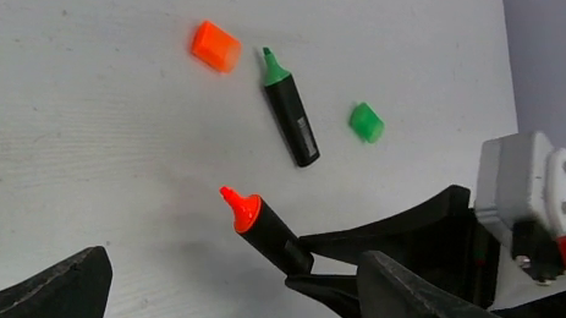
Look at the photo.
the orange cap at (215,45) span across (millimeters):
38
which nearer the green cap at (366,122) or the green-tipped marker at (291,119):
green-tipped marker
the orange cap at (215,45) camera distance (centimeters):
33.7
